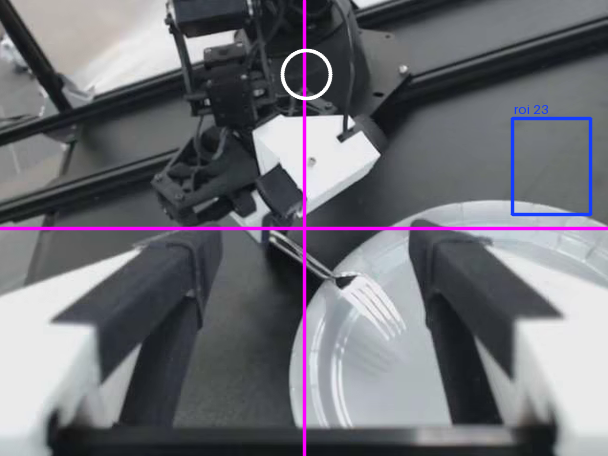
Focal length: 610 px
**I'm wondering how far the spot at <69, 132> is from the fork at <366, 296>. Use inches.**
20.3 inches.

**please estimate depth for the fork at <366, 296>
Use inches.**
18.3 inches.

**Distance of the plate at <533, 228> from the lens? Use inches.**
18.2 inches.

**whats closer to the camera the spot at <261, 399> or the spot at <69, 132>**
The spot at <261, 399>.

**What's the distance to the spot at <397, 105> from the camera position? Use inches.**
24.9 inches.

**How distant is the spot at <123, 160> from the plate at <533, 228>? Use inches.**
18.2 inches.

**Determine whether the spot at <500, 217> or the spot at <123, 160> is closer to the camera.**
The spot at <500, 217>.

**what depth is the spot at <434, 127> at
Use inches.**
23.3 inches.

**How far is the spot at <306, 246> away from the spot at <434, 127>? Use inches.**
7.0 inches.

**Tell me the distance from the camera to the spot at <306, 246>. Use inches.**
20.8 inches.

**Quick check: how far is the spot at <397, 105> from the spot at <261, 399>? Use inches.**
13.5 inches.

